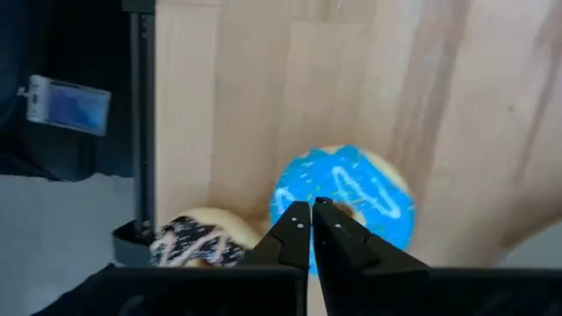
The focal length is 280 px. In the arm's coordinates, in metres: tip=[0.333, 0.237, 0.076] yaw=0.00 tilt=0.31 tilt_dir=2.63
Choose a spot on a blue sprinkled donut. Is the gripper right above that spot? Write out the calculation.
Blue sprinkled donut: pixel (346, 202)
Where the gripper would land: (324, 175)
Error right in the image ~ 0.013 m
Error up in the image ~ -0.012 m
Image right, in the arm's axes = (cos(yaw), sin(yaw)) = (cos(0.00), sin(0.00)) = (1.000, 0.000)
Image up, in the arm's axes = (-sin(yaw), cos(yaw)) = (0.000, 1.000)
Move = error right * image right + error up * image up = 0.013 * (1.000, 0.000) + (-0.012) * (0.000, 1.000) = (0.013, -0.012) m
Target = tip + move = (0.333, 0.237) + (0.013, -0.012) = (0.346, 0.225) m
Distance to move = sqrt(0.013**2 + (-0.012)**2) = 0.018 m
Lined up (within 0.02 m)? 0.018 < 0.02, so yes
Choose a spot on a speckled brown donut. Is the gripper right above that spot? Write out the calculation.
Speckled brown donut: pixel (201, 239)
Where the gripper would land: (324, 175)
Error right in the image ~ -0.075 m
Error up in the image ~ -0.046 m
Image right, in the arm's axes = (cos(yaw), sin(yaw)) = (cos(0.00), sin(0.00)) = (1.000, 0.000)
Image up, in the arm's axes = (-sin(yaw), cos(yaw)) = (0.000, 1.000)
Move = error right * image right + error up * image up = -0.075 * (1.000, 0.000) + (-0.046) * (0.000, 1.000) = (-0.075, -0.046) m
Target = tip + move = (0.333, 0.237) + (-0.075, -0.046) = (0.258, 0.191) m
Distance to move = sqrt((-0.075)**2 + (-0.046)**2) = 0.088 m
Lined up (within 0.02 m)? 0.088 >= 0.02, so no
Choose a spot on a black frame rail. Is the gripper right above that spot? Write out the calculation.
Black frame rail: pixel (143, 114)
Where the gripper would land: (324, 175)
Error right in the image ~ -0.133 m
Error up in the image ~ 0.030 m
Image right, in the arm's axes = (cos(yaw), sin(yaw)) = (cos(0.00), sin(0.00)) = (1.000, 0.000)
Image up, in the arm's axes = (-sin(yaw), cos(yaw)) = (0.000, 1.000)
Move = error right * image right + error up * image up = -0.133 * (1.000, 0.000) + 0.030 * (0.000, 1.000) = (-0.133, 0.030) m
Target = tip + move = (0.333, 0.237) + (-0.133, 0.030) = (0.200, 0.267) m
Distance to move = sqrt((-0.133)**2 + 0.030**2) = 0.136 m
Lined up (within 0.02 m)? 0.136 >= 0.02, so no
